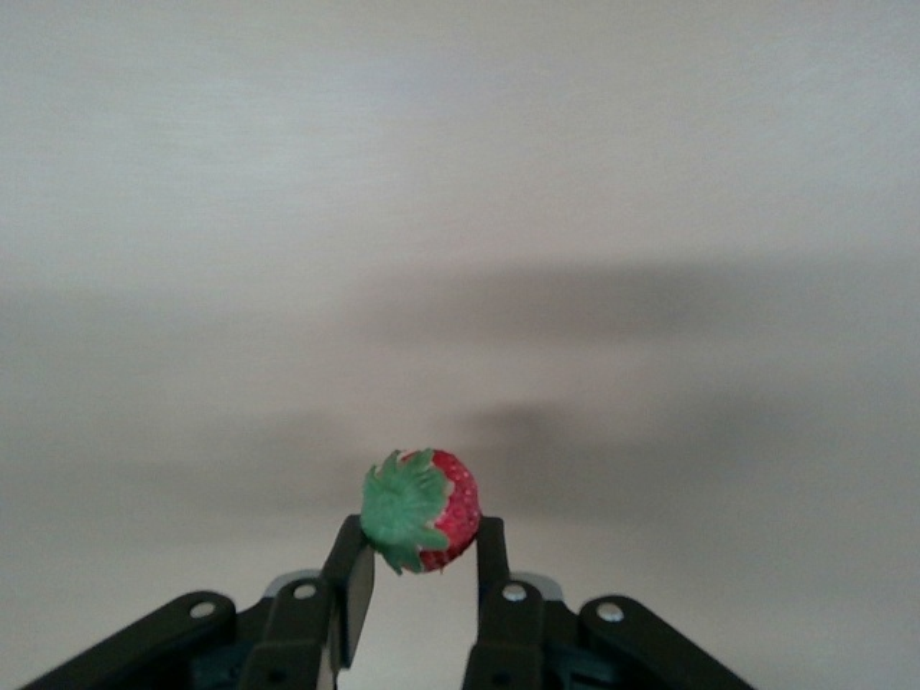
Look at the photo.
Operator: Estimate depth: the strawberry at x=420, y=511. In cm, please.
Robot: I'd say 14.1 centimeters.
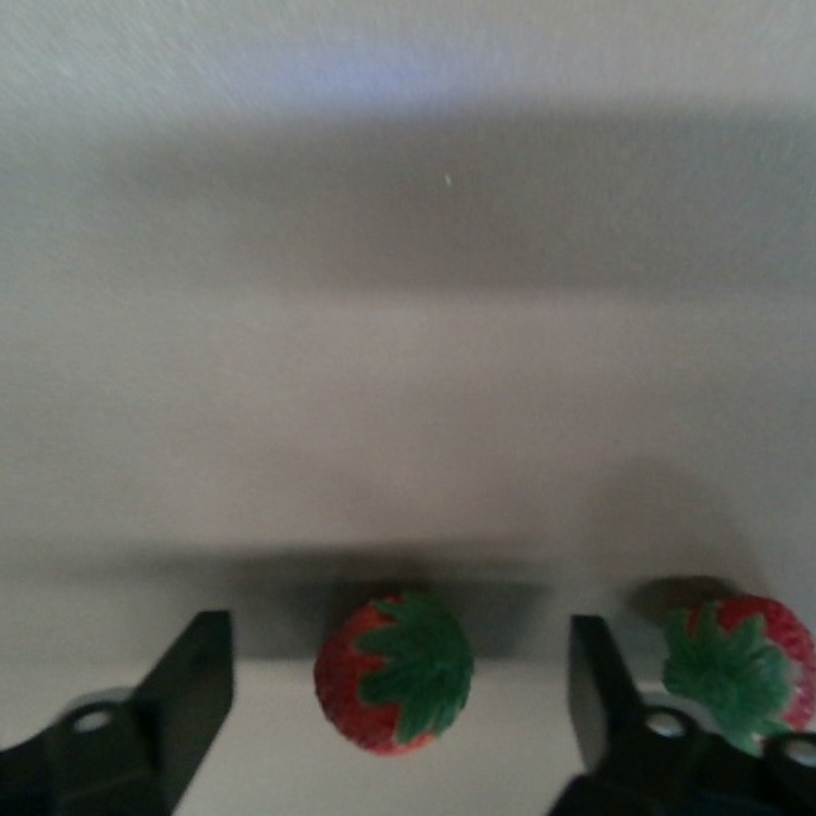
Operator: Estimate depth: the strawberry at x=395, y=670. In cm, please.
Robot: I'd say 14.0 centimeters.
